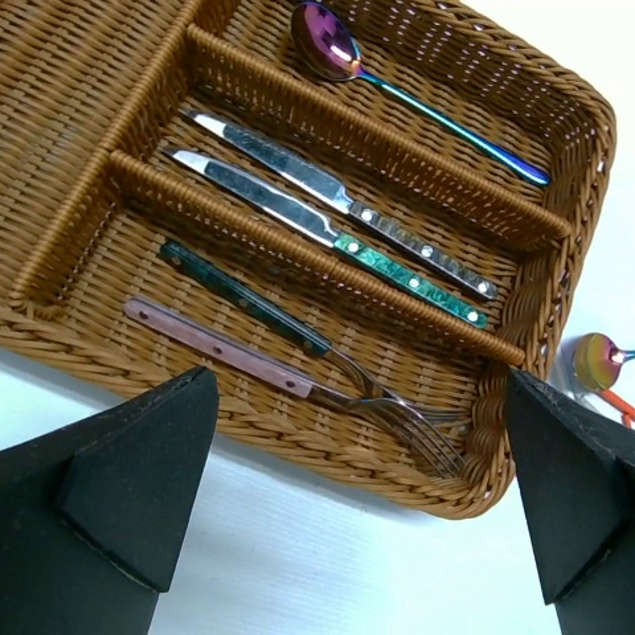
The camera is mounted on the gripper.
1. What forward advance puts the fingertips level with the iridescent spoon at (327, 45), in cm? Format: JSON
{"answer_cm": 26}
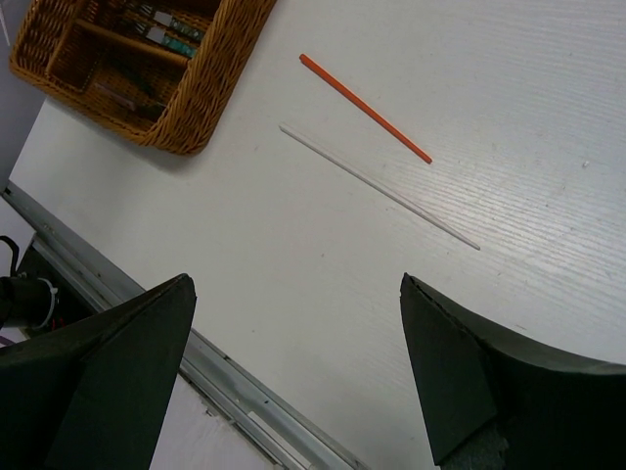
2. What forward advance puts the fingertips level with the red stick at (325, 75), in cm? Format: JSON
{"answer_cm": 30}
